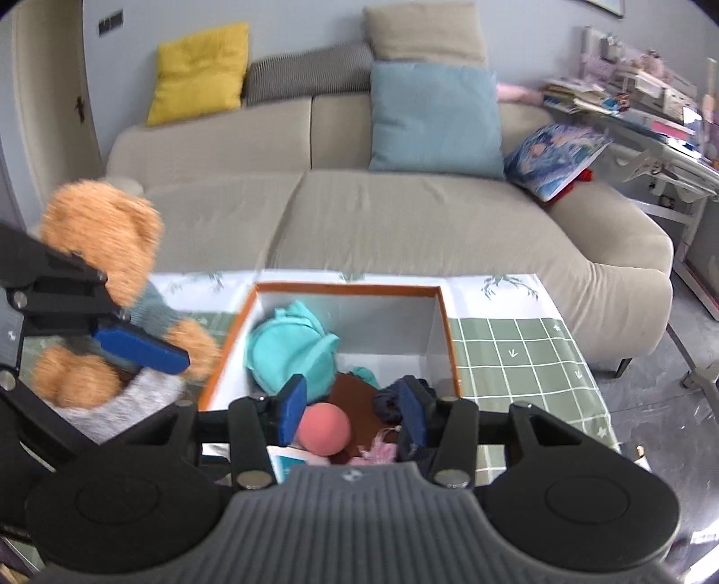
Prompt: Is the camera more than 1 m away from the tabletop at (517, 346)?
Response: no

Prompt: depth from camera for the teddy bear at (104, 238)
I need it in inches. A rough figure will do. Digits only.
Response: 7

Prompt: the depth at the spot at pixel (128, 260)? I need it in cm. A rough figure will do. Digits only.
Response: 19

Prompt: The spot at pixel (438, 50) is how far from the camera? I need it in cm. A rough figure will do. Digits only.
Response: 94

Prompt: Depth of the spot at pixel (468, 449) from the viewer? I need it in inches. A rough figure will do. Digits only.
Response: 3

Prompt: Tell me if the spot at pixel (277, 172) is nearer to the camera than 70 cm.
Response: no

